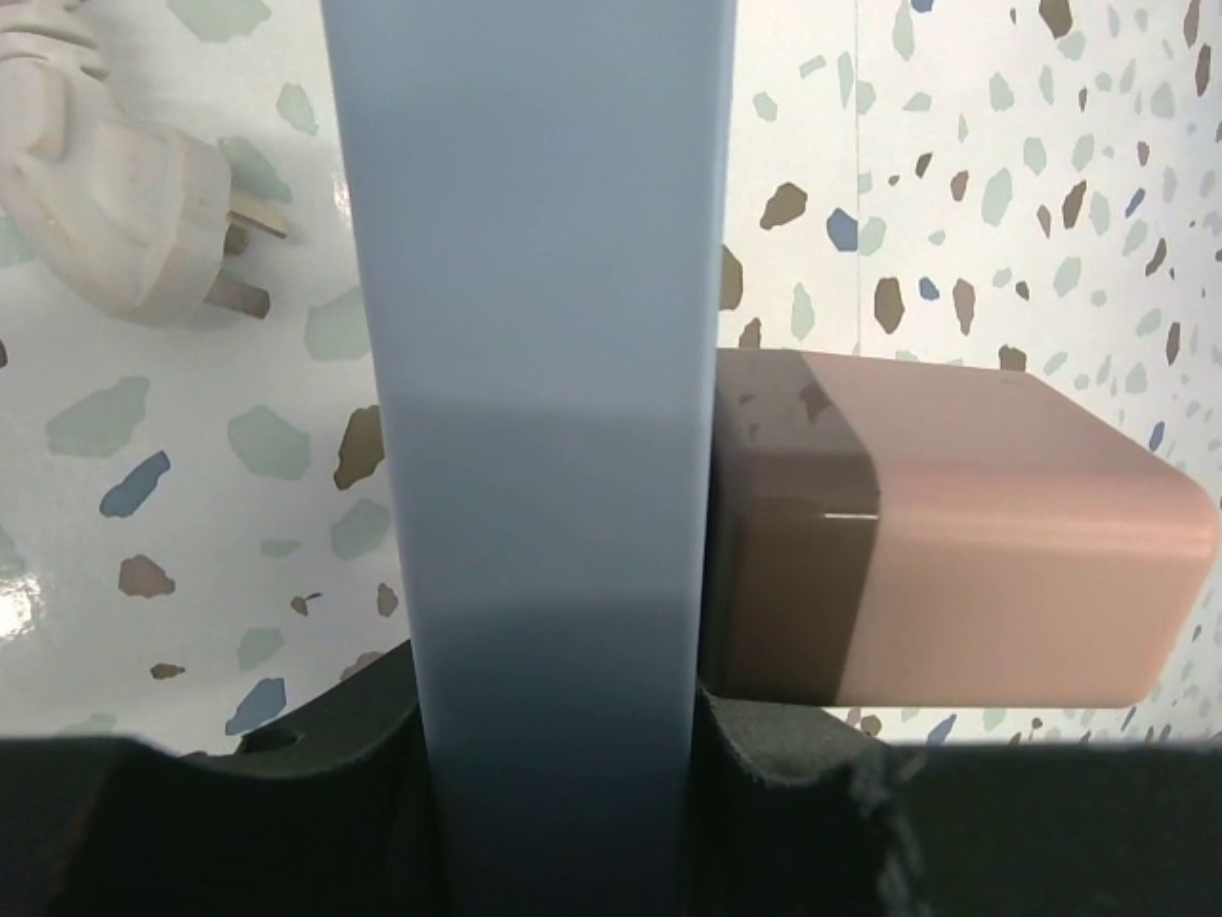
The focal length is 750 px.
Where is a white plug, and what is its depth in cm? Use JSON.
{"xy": [115, 213], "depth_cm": 11.6}
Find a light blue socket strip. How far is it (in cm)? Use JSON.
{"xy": [545, 442], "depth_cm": 5.8}
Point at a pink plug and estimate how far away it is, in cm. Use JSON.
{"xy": [936, 560], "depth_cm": 6.6}
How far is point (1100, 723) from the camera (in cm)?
39.2
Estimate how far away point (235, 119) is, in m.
0.148
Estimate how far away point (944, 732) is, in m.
0.318
